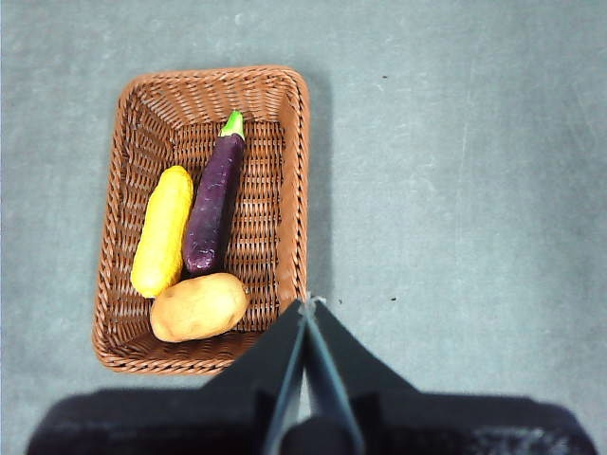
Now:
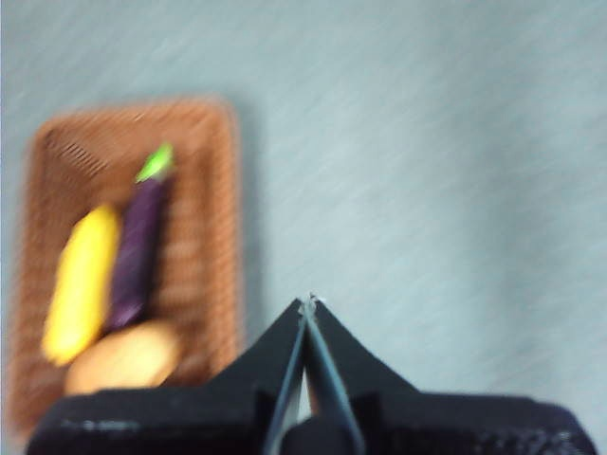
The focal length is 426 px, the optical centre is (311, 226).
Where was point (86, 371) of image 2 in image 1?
[166, 306]
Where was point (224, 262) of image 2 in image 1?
[292, 221]
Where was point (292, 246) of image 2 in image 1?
[354, 214]
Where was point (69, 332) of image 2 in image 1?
[152, 271]
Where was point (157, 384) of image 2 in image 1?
[227, 325]
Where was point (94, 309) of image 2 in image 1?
[174, 253]
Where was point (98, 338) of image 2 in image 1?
[176, 280]
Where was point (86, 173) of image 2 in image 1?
[168, 131]
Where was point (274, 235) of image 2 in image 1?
[337, 202]
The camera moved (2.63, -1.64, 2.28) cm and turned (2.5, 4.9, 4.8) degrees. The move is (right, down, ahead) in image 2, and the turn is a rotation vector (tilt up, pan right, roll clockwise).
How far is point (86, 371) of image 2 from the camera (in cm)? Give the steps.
In image 1: (166, 306)
Lens distortion: small
Without the rotation = (166, 306) rotated by (-2.5, -4.9, -4.8) degrees = (131, 342)
Parallax in x = 131 - 86 = 45 px
Pixels from centre = 131 - 311 = -180 px
Depth = (focal length * move right - pixels from centre * move ahead) / parallax = (426 * 2.63 - (-180) * 2.28) / 45 = (1120.38 - (-410.4)) / 45 = 1530.78 / 45 = 34.0 cm
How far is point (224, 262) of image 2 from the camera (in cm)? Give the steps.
In image 1: (292, 221)
Lens distortion: small
Without the rotation = (292, 221) rotated by (-2.5, -4.9, -4.8) degrees = (256, 243)
Parallax in x = 256 - 224 = 32 px
Pixels from centre = 256 - 311 = -55 px
Depth = (focal length * move right - pixels from centre * move ahead) / parallax = (426 * 2.63 - (-55) * 2.28) / 32 = (1120.38 - (-125.4)) / 32 = 1245.78 / 32 = 38.9 cm
